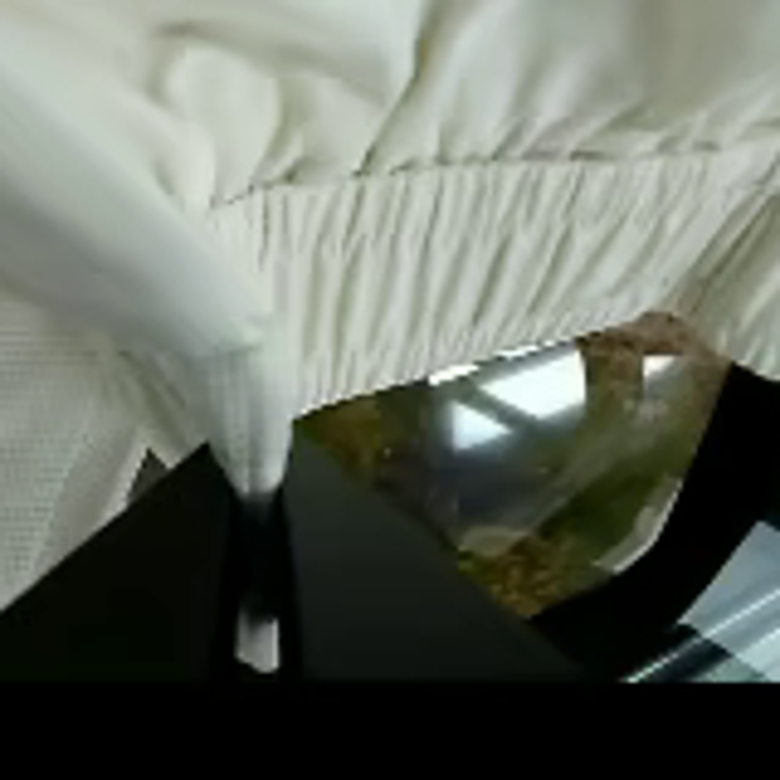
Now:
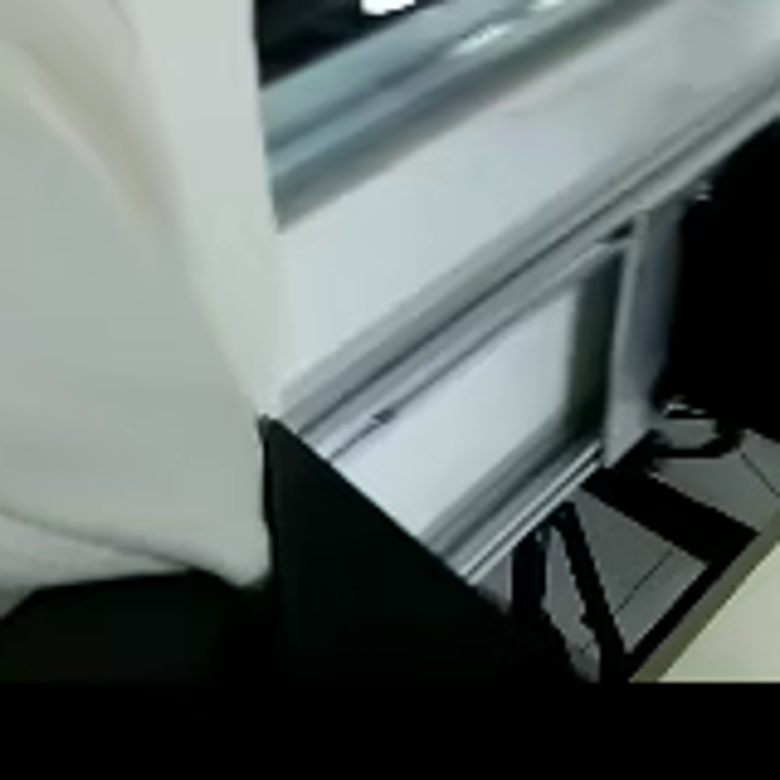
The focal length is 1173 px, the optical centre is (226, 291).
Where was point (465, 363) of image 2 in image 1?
out of view
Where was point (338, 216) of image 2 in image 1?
out of view
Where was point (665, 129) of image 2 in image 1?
out of view
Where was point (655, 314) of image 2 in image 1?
out of view
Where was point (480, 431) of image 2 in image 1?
out of view
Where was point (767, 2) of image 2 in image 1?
out of view
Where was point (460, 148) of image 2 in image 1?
out of view
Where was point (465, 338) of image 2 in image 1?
out of view
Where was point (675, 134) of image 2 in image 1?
out of view
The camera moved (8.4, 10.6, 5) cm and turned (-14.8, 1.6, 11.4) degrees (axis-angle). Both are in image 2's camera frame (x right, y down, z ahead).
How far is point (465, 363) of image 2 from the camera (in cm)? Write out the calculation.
In image 1: out of view, so can't triangulate
Depth ≈ 45.8 cm
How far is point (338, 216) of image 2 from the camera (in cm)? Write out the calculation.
In image 1: out of view, so can't triangulate
Depth ≈ 37.2 cm
